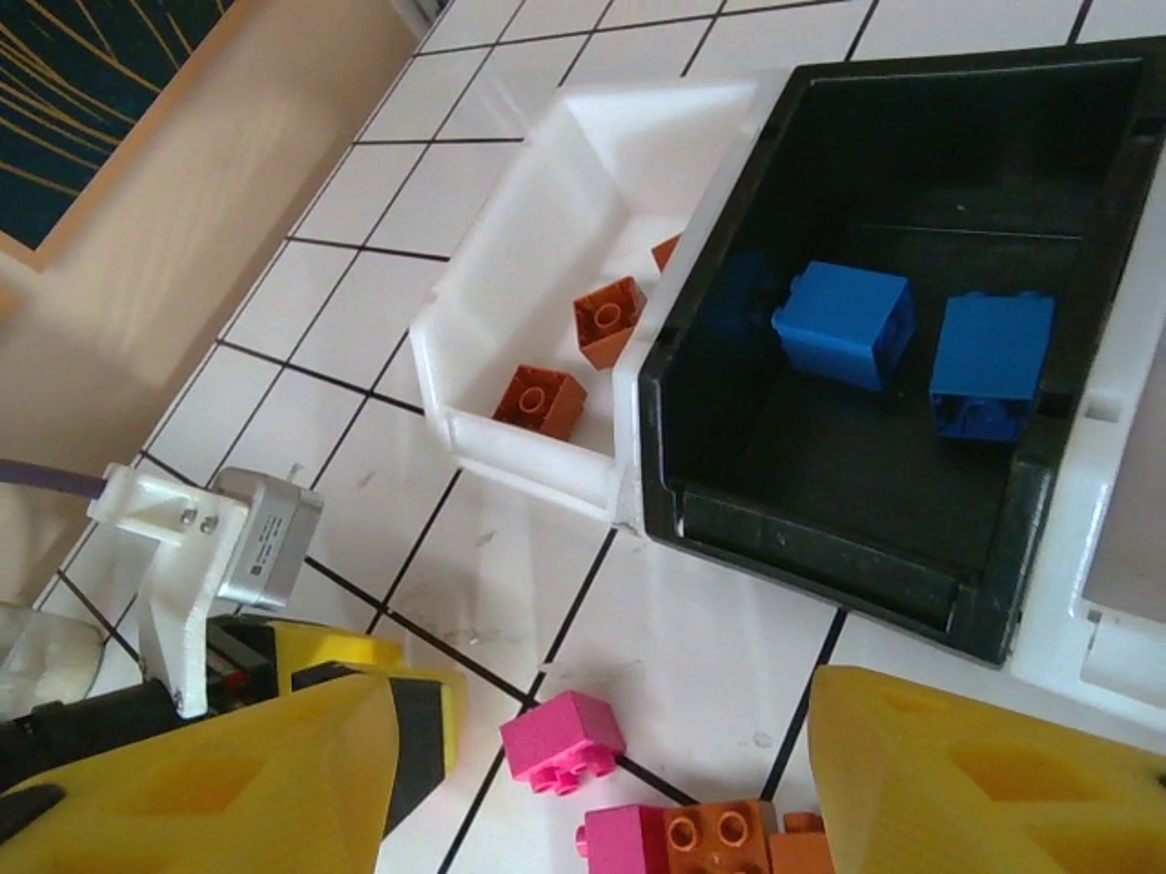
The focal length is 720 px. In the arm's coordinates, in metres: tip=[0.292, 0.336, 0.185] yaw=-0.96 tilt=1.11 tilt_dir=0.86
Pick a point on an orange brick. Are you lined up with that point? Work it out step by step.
Orange brick: pixel (715, 838)
Spot straight below the gripper: (854, 828)
Gap right in the image ≈ -0.039 m
Gap up in the image ≈ -0.001 m
Image right, in the arm's axes = (cos(yaw), sin(yaw)) = (cos(-0.96), sin(-0.96)) = (0.574, -0.819)
Image up, in the arm's axes = (-sin(yaw), cos(yaw)) = (0.819, 0.574)
Move = gap right × image right + gap up × image up = -0.039 × (0.574, -0.819) + (-0.001) × (0.819, 0.574) = (-0.023, 0.031) m
New position = tip + move = (0.292, 0.336) + (-0.023, 0.031) = (0.269, 0.367) m
Distance to move = √((-0.023)² + 0.031²) = 0.039 m
Lined up (within 0.02 m)? 0.039 ≥ 0.02, so no
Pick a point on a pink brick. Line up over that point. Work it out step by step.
Pink brick: pixel (569, 738)
Spot straight below the gripper: (854, 828)
Gap right in the image ≈ -0.082 m
Gap up in the image ≈ 0.031 m
Image right, in the arm's axes = (cos(yaw), sin(yaw)) = (cos(-0.96), sin(-0.96)) = (0.574, -0.819)
Image up, in the arm's axes = (-sin(yaw), cos(yaw)) = (0.819, 0.574)
Move = gap right × image right + gap up × image up = -0.082 × (0.574, -0.819) + 0.031 × (0.819, 0.574) = (-0.022, 0.085) m
New position = tip + move = (0.292, 0.336) + (-0.022, 0.085) = (0.270, 0.421) m
Distance to move = √((-0.022)² + 0.085²) = 0.088 m
Lined up before moving (within 0.02 m)? 0.088 ≥ 0.02, so no
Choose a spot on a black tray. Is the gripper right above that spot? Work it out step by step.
Black tray: pixel (993, 173)
Spot straight below the gripper: (854, 828)
Gap right in the image ≈ 0.101 m
Gap up in the image ≈ 0.199 m
Image right, in the arm's axes = (cos(yaw), sin(yaw)) = (cos(-0.96), sin(-0.96)) = (0.574, -0.819)
Image up, in the arm's axes = (-sin(yaw), cos(yaw)) = (0.819, 0.574)
Move = gap right × image right + gap up × image up = 0.101 × (0.574, -0.819) + 0.199 × (0.819, 0.574) = (0.221, 0.032) m
New position = tip + move = (0.292, 0.336) + (0.221, 0.032) = (0.513, 0.368) m
Distance to move = √(0.221² + 0.032²) = 0.223 m
Lined up (within 0.02 m)? 0.223 ≥ 0.02, so no
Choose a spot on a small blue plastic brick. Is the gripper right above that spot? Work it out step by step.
Small blue plastic brick: pixel (844, 326)
Spot straight below the gripper: (854, 828)
Gap right in the image ≈ 0.038 m
Gap up in the image ≈ 0.157 m
Image right, in the arm's axes = (cos(yaw), sin(yaw)) = (cos(-0.96), sin(-0.96)) = (0.574, -0.819)
Image up, in the arm's axes = (-sin(yaw), cos(yaw)) = (0.819, 0.574)
Move = gap right × image right + gap up × image up = 0.038 × (0.574, -0.819) + 0.157 × (0.819, 0.574) = (0.150, 0.059) m
New position = tip + move = (0.292, 0.336) + (0.150, 0.059) = (0.442, 0.395) m
Distance to move = √(0.150² + 0.059²) = 0.161 m
Lined up (within 0.02 m)? 0.161 ≥ 0.02, so no
